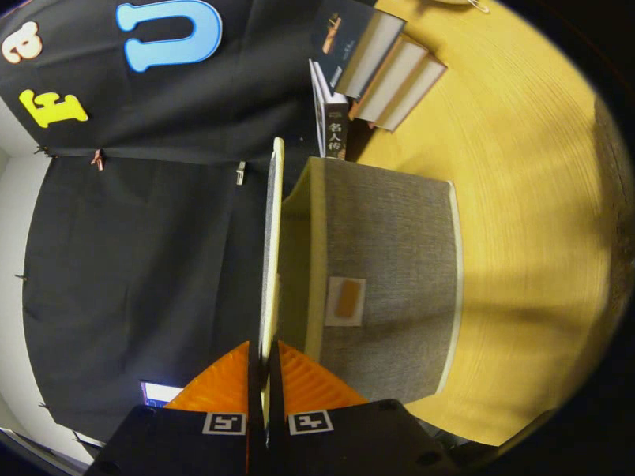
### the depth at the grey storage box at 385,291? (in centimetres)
About 20.6 cm from the camera.

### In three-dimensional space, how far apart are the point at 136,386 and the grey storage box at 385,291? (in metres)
I'd say 1.149 m.

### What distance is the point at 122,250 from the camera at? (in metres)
Looks like 0.867 m.

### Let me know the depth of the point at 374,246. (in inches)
It's about 8.3 in away.

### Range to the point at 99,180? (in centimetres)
It's about 91.5 cm away.

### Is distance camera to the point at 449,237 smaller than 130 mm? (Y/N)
N

